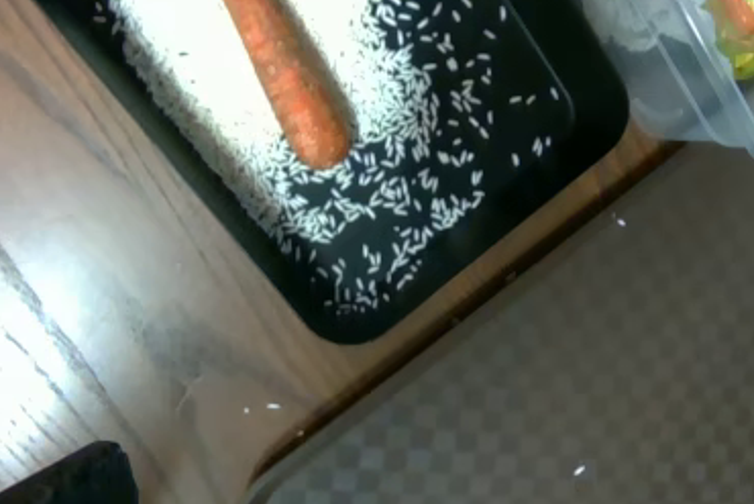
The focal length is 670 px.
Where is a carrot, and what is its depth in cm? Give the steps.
Location: (302, 94)
Edges: (242, 38), (287, 15)
Apparent span = √((287 - 242)² + (38 - 15)²) = 51 px
Actual span ≈ 2.2 cm
Depth = focal length · actual span / apparent span = 670 · 2.2 / 51 = 28.9 cm
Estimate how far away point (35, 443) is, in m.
0.308
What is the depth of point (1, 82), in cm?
28.5
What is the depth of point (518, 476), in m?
0.370
